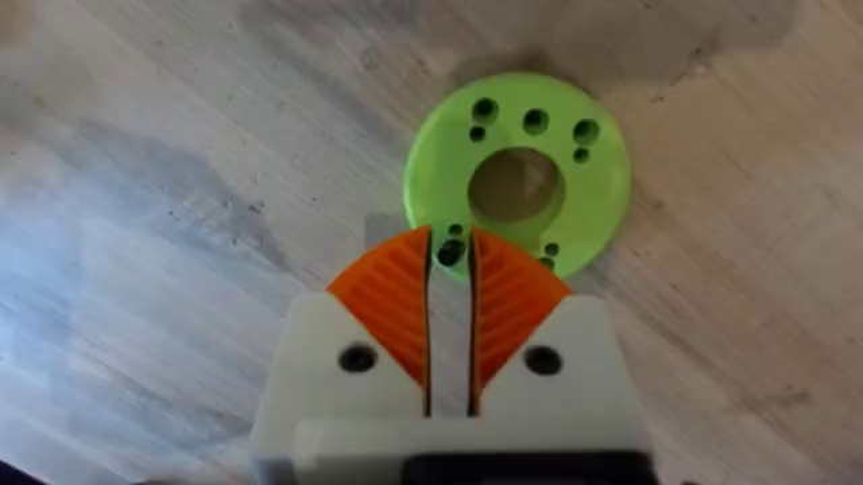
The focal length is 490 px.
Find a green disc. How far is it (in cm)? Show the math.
Position in the image: (519, 109)
Edge pixels: (413, 148), (628, 191)
Size in the image = √((628 - 413)² + (191 - 148)²) = 219 px
Actual size ≈ 8.8 cm
Depth = focal length · actual size / size in the image = 490 · 8.8 / 219 = 19.7 cm
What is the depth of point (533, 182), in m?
0.214
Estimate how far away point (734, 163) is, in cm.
21.0
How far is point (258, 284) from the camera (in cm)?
23.9
